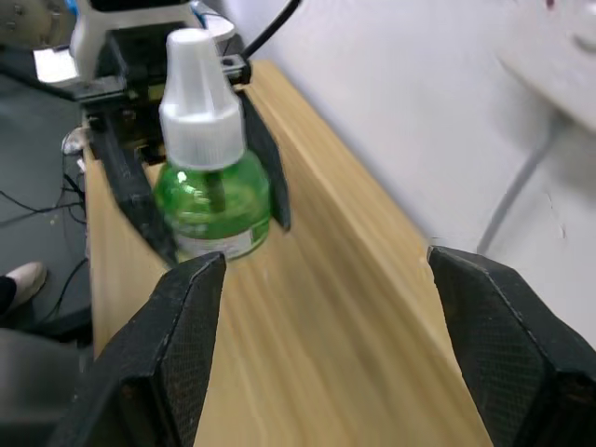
- distance point (486, 155) to point (279, 347) (centimetres): 21.2
- point (345, 142) depth (from camera) (centimetres): 50.2
- point (301, 176) distance from viewpoint (centimetres): 41.2
- extra camera distance point (279, 347) compared to point (466, 288) (centimetres): 19.6
